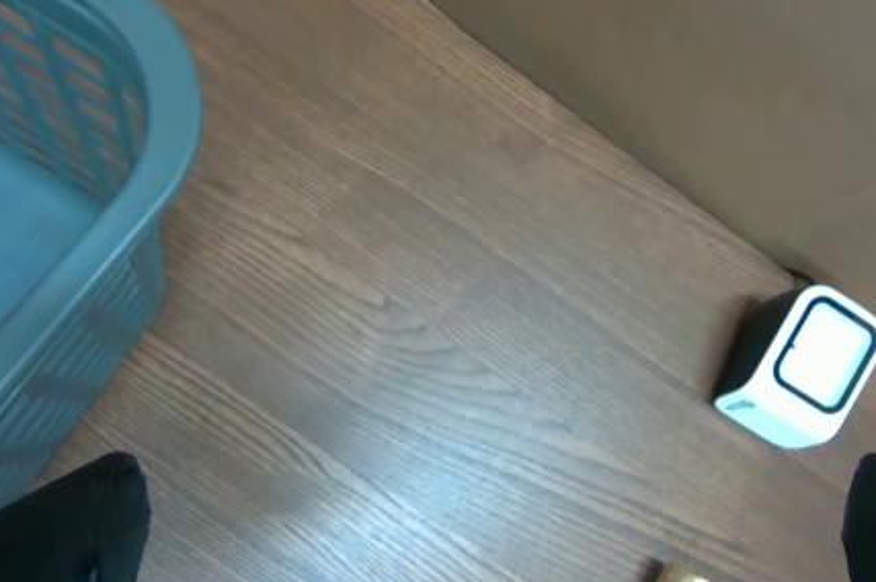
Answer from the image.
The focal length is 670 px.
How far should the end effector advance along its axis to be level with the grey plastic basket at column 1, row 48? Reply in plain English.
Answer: Ignoring sideways offset, the grey plastic basket at column 1, row 48 is ahead of the fingertips along the gripper's pointing direction by 10.1in.
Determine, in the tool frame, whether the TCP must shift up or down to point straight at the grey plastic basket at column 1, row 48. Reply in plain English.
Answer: For pointing at the grey plastic basket at column 1, row 48, the required vertical shift in the gripper frame is up.
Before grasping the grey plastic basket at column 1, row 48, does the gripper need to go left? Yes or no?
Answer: Yes
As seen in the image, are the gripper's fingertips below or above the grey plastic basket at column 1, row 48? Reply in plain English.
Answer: The gripper's fingertips appear below the grey plastic basket at column 1, row 48 in the image.
